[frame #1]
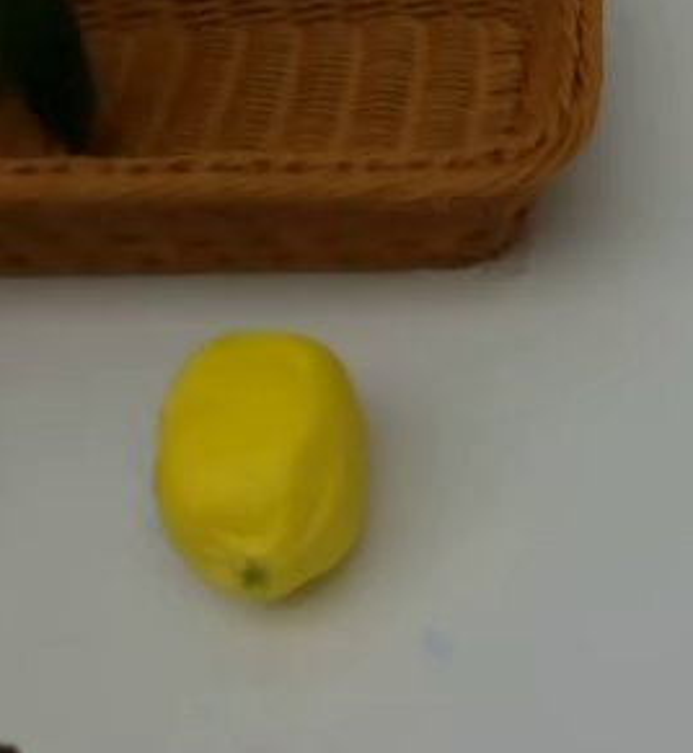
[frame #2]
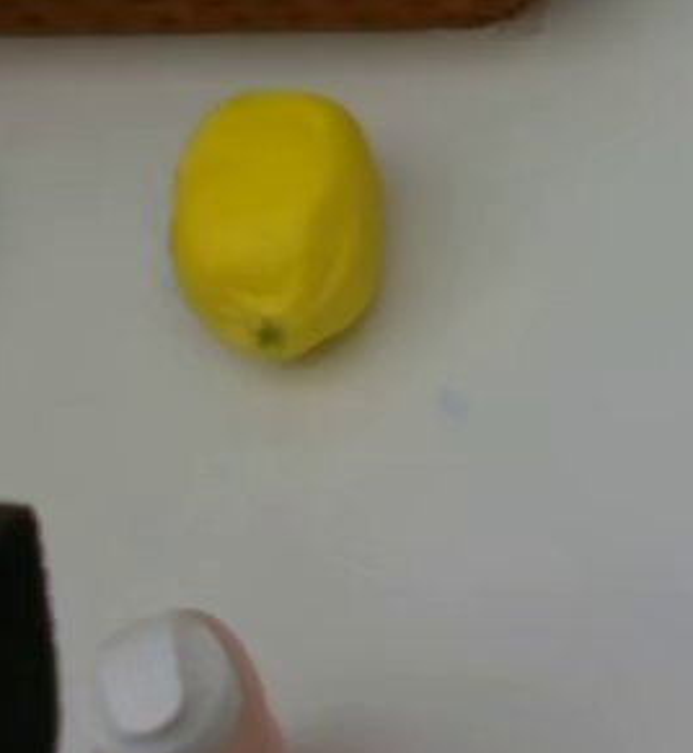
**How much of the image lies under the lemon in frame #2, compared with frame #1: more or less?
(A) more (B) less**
A

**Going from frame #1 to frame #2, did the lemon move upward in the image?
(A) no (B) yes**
B

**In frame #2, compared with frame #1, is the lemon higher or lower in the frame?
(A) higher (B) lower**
A

